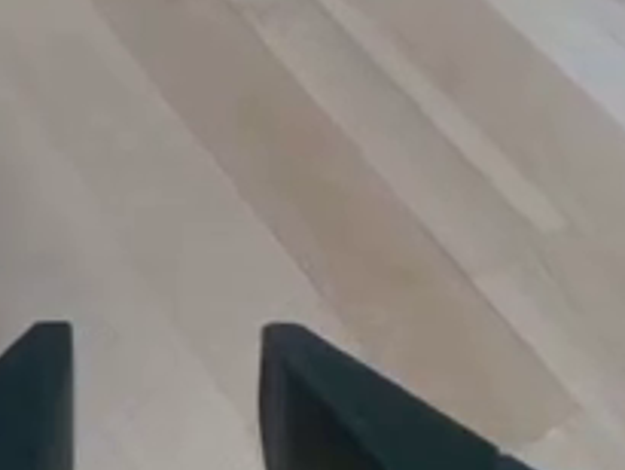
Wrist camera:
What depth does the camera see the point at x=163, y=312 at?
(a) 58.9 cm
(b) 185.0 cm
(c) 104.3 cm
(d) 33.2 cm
d
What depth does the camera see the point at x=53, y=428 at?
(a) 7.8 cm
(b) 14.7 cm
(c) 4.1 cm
a
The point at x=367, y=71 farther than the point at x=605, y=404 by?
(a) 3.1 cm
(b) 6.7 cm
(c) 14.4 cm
b
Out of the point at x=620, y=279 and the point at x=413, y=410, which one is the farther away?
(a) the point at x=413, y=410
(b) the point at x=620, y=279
b
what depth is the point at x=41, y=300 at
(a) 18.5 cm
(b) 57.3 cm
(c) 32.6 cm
c
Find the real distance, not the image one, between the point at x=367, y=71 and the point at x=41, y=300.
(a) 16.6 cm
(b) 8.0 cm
a
